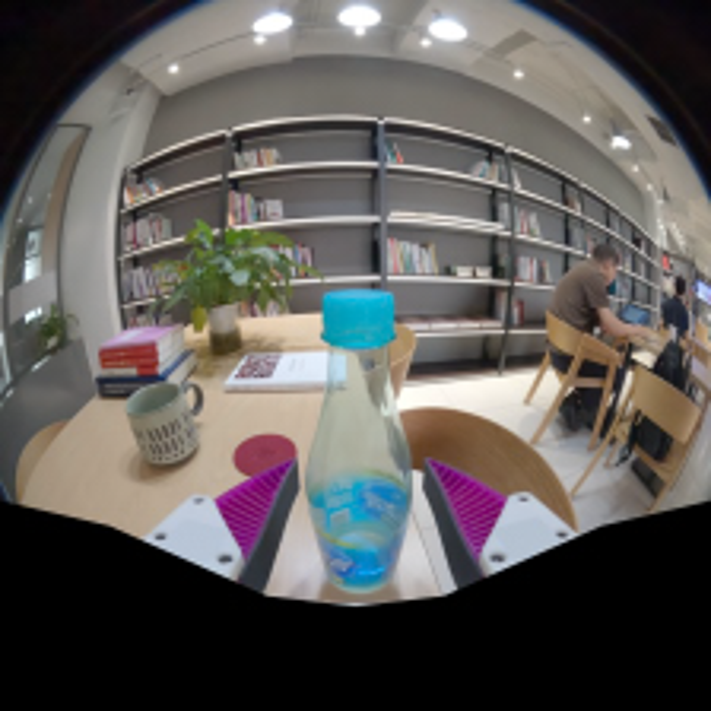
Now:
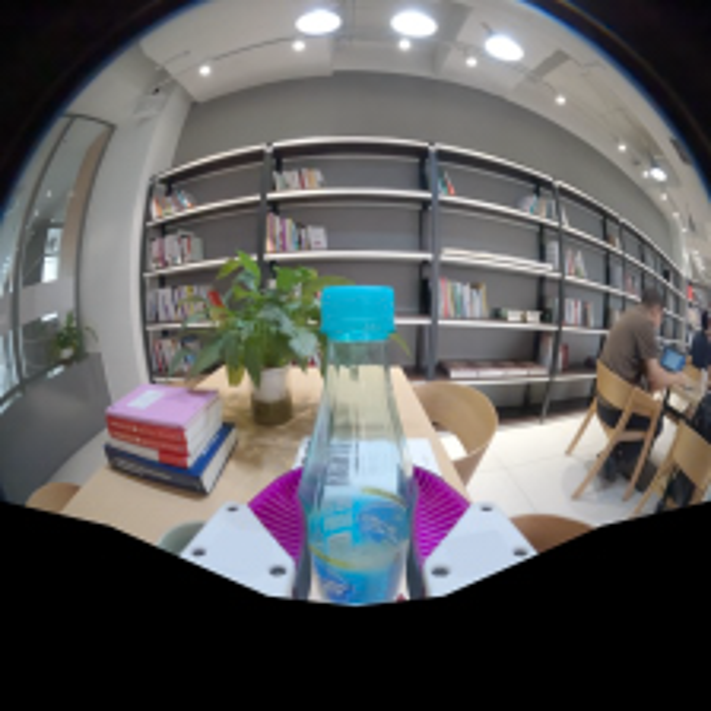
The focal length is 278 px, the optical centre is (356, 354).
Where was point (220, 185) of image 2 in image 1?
[186, 169]
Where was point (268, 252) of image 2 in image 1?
[229, 225]
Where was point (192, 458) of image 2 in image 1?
[161, 367]
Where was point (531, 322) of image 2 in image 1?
[482, 277]
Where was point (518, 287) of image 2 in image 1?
[470, 246]
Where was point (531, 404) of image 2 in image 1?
[490, 358]
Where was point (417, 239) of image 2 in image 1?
[368, 205]
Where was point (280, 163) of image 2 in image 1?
[240, 145]
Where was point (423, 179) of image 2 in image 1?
[374, 150]
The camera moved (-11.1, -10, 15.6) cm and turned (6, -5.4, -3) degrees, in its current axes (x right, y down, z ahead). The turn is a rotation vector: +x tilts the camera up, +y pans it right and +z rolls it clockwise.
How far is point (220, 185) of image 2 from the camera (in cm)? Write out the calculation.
Same point in image 1: (186, 169)
Lens distortion: too large to triangulate
Depth by eye ≈ 171.1 cm
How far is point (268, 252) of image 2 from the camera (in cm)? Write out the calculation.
Same point in image 1: (229, 225)
Lens distortion: too large to triangulate
Depth by eye ≈ 166.4 cm
